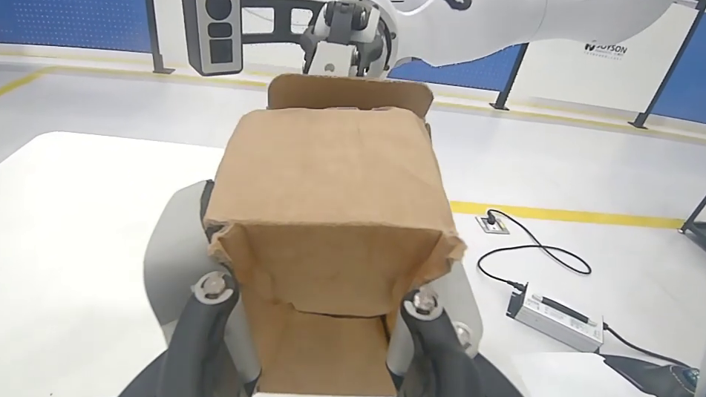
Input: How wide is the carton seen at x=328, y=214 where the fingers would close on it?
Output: 2.6 in, roughly.
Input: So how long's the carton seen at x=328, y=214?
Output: around 4.6 in
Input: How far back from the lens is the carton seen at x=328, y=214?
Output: Around 3.8 in.
